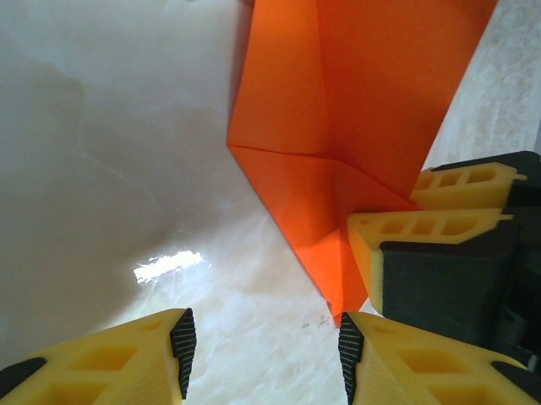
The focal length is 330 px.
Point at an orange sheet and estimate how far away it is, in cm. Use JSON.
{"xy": [350, 82], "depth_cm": 12.8}
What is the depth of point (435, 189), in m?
0.135
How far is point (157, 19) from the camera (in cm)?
9.0
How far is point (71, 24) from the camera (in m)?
0.077
